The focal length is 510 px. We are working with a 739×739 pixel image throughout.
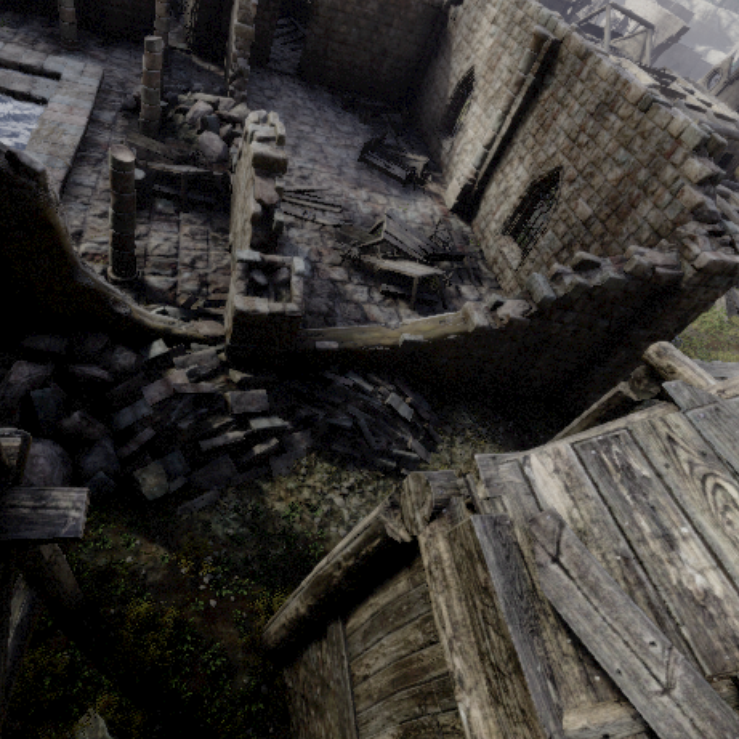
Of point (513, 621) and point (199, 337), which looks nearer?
point (513, 621)

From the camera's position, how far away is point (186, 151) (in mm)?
17784

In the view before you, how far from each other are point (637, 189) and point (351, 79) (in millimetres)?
17844

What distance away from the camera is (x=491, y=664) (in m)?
3.57

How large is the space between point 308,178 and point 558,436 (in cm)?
1414

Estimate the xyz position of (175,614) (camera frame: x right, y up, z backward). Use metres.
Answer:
(-3.04, -3.83, -7.75)

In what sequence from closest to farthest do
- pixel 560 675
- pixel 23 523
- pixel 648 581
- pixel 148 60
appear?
pixel 560 675
pixel 648 581
pixel 23 523
pixel 148 60

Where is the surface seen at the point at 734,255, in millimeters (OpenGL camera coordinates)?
(8046, 2501, -11928)

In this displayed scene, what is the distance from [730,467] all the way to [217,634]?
23.6 ft

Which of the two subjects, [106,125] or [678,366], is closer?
[678,366]

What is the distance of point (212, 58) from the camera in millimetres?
23975

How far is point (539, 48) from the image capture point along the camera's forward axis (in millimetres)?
17264

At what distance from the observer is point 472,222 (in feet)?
69.1

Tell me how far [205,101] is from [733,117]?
3196 cm

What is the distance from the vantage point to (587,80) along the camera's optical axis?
15799 mm

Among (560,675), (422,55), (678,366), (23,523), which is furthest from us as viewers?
(422,55)

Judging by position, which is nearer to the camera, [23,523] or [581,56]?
[23,523]

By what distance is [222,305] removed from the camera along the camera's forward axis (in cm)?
1323

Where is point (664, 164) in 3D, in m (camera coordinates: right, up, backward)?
(7.16, 5.00, -13.11)

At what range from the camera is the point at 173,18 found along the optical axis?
25.9m

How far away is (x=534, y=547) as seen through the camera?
3671 millimetres

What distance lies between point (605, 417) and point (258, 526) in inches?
249

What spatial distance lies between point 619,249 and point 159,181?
1376 cm
